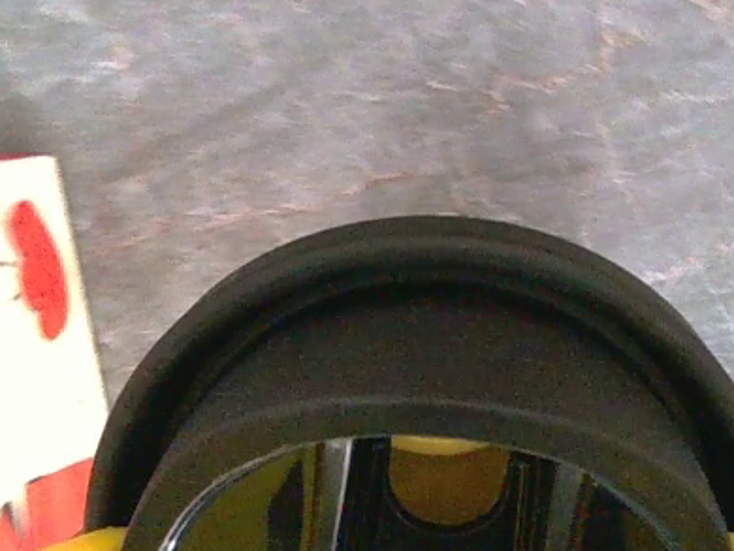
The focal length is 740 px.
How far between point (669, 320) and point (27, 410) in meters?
0.18

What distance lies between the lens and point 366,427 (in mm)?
70

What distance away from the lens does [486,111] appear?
0.21 meters

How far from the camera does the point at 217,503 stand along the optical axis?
3.15 inches

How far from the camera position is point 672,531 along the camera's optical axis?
0.07 metres

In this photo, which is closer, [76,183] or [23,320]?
[23,320]

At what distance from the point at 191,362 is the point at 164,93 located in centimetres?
14.9

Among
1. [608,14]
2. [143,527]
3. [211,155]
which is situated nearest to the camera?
[143,527]

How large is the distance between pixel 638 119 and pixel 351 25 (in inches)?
3.35

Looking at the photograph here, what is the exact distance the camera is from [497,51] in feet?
0.67

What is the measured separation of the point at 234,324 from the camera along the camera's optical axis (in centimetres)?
9.0

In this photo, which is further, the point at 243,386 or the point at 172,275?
the point at 172,275

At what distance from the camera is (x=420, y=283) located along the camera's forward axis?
87mm

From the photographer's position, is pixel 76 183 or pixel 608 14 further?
pixel 76 183

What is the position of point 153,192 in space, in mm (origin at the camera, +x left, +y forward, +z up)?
(64, 229, 25)

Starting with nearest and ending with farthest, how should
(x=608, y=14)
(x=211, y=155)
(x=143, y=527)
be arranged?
(x=143, y=527) < (x=608, y=14) < (x=211, y=155)

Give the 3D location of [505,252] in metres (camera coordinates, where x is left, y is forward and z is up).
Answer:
(-0.016, 0.084, 0.003)

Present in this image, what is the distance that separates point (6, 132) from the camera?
0.759 feet

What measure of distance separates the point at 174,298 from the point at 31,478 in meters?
0.07

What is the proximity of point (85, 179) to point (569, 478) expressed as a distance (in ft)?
0.64

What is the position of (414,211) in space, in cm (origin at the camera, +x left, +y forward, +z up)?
(-1.5, 22.0, 1.9)

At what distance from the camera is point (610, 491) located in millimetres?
71
